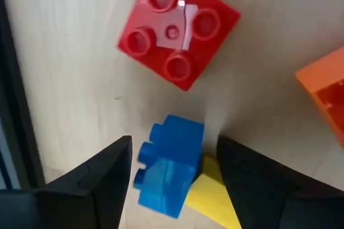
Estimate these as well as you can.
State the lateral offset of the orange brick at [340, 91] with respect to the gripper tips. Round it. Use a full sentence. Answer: The lateral shift required before the jaws line up with the orange brick at [340, 91] is 4 centimeters right.
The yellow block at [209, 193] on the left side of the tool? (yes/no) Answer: No
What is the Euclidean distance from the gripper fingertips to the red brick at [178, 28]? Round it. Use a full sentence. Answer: Measured at the fingertips, my distance to the red brick at [178, 28] is 6 centimeters.
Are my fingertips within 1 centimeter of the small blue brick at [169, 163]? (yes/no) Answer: No
